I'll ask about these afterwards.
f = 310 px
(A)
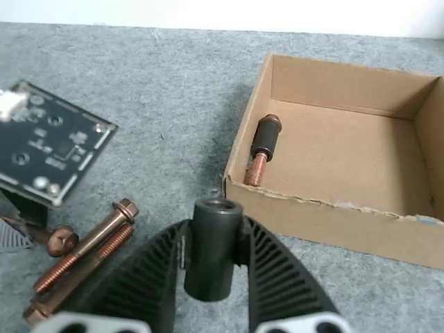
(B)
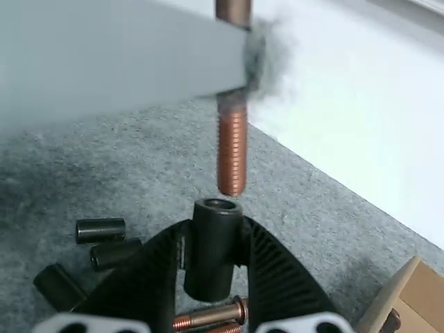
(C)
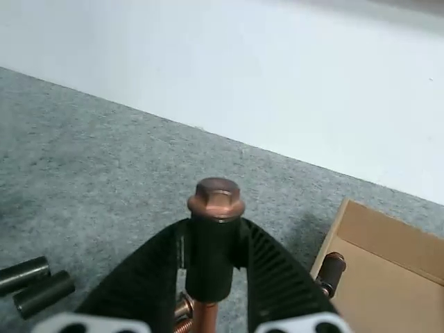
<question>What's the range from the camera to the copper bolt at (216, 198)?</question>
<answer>roughly 10.4 centimetres</answer>
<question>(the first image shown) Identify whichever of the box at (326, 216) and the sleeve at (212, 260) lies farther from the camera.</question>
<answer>the box</answer>
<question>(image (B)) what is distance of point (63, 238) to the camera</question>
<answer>roughly 23.1 centimetres</answer>
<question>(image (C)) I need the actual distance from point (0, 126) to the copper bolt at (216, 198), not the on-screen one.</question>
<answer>roughly 42.4 centimetres</answer>
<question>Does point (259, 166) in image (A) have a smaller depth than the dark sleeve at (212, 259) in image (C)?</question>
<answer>nope</answer>
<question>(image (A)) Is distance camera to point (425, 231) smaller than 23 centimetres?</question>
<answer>yep</answer>
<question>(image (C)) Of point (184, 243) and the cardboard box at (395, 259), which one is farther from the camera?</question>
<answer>the cardboard box at (395, 259)</answer>
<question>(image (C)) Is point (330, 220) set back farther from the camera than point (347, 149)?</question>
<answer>nope</answer>
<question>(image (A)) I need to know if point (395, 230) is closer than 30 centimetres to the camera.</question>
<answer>yep</answer>
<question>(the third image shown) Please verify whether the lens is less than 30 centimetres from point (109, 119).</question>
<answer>nope</answer>
